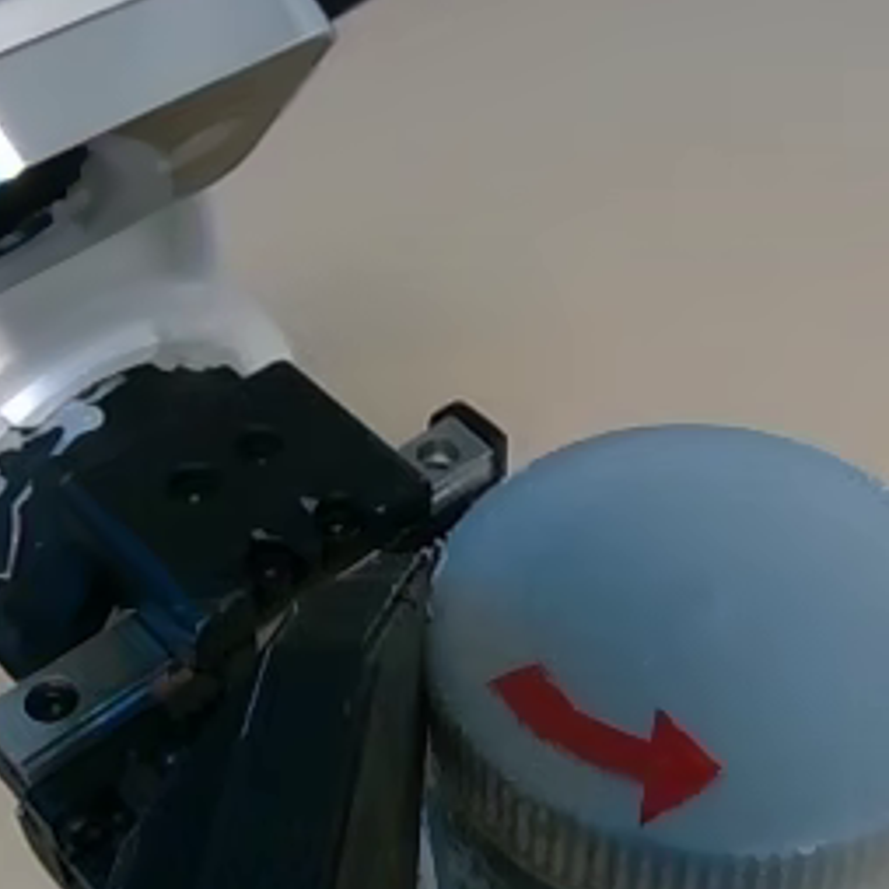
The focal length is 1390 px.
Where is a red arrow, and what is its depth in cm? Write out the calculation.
Location: (607, 736)
Edges: (533, 666), (692, 798)
Size in pixels = √((692 − 533)² + (798 − 666)²) = 207 px
Actual size ≈ 1.7 cm
Depth = focal length × actual size ÷ size in pixels = 1390 × 1.7 ÷ 207 = 11.4 cm
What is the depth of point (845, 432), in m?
0.444
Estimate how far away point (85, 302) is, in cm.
18.2
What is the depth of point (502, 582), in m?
0.121
